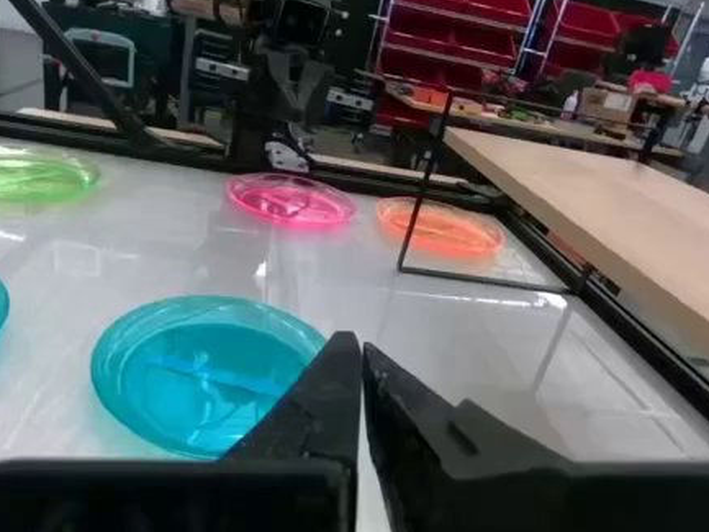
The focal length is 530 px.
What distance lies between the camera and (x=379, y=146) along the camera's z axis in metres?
3.642

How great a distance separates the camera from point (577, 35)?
3.865 metres

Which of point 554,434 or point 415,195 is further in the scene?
point 415,195

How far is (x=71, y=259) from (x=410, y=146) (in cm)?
262.9

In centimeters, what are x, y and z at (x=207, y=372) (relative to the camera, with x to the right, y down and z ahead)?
(-9.2, 6.6, 32.3)

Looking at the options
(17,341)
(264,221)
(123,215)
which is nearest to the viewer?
(17,341)

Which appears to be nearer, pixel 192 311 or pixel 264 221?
pixel 192 311

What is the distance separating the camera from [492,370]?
16.23 inches

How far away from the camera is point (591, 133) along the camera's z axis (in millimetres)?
3213

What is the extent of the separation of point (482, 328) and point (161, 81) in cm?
246.7

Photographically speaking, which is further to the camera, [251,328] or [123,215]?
[123,215]

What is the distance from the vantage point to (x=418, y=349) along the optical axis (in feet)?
1.362

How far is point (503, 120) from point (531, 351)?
2.790 metres

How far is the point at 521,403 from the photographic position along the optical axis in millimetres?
385

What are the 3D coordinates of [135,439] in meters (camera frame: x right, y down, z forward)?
(-0.115, 0.091, 0.267)

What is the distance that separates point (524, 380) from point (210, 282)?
256 millimetres

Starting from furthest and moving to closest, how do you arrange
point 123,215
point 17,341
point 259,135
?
1. point 259,135
2. point 123,215
3. point 17,341

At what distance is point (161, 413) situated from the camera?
0.915 feet

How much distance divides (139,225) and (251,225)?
0.115 metres

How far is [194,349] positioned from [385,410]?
28.4 centimetres

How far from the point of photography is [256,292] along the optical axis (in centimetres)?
43.2

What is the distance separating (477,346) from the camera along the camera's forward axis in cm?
43.9

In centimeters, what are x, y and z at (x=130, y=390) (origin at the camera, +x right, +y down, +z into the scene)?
(-12.5, 7.0, 28.5)
